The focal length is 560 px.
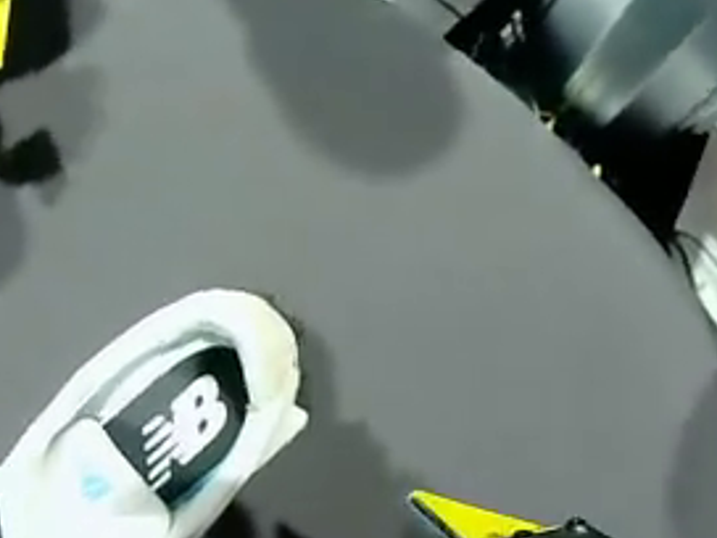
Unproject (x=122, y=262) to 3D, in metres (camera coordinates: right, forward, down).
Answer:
(-0.138, 0.308, -0.005)

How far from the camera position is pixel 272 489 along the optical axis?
289 mm

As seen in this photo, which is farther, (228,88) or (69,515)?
(228,88)

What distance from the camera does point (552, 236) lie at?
37.6cm

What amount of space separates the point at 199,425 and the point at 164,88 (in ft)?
0.755

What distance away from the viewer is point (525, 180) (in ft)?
1.262

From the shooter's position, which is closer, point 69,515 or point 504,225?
point 69,515

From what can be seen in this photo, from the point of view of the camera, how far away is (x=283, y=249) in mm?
332

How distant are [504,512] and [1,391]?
31.2 cm

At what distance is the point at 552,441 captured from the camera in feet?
1.091

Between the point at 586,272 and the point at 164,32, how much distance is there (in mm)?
344

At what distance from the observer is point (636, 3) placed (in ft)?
1.717

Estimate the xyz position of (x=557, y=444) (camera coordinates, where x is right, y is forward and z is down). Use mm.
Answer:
(133, 333, 108)

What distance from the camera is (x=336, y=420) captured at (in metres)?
0.308

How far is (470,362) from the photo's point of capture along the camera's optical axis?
1.100 feet

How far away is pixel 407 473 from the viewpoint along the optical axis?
30.8 cm

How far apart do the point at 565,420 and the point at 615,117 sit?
0.493 m

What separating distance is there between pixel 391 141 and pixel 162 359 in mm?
217

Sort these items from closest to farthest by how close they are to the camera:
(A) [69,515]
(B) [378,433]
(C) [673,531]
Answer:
(A) [69,515], (B) [378,433], (C) [673,531]

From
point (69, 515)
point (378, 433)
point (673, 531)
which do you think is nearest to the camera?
point (69, 515)

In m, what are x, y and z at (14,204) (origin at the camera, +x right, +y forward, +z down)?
(-0.214, 0.304, -0.044)

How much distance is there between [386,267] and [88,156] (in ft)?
0.662

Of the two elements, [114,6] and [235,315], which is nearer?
[235,315]
